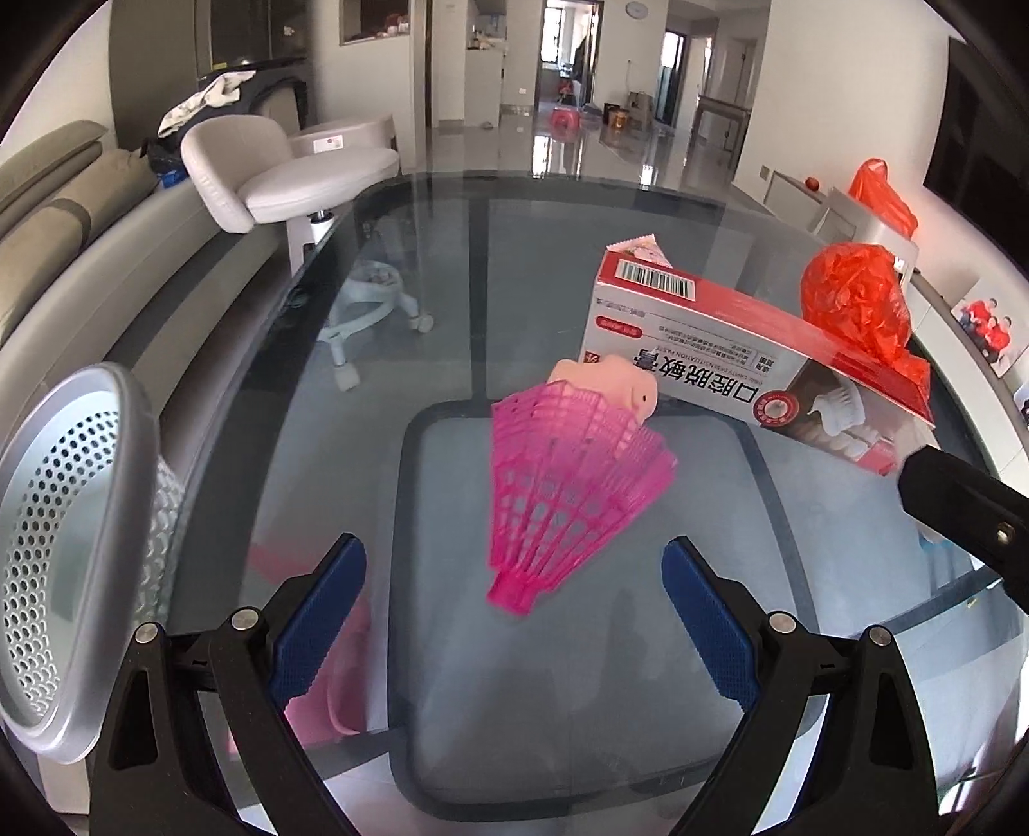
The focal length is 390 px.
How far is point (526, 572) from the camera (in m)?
0.11
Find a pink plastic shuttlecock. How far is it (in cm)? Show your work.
Position in the image: (566, 496)
Opposite edges: (492, 424), (601, 549)
Size in pixels = √((601 − 492)² + (549 − 424)²) = 166 px
True size ≈ 5.4 cm
Distance = focal length × true size / size in pixels = 390 × 5.4 / 166 = 12.7 cm
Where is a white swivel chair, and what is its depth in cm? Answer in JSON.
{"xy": [283, 181], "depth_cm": 49.5}
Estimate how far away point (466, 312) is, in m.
0.24
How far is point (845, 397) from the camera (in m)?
0.14
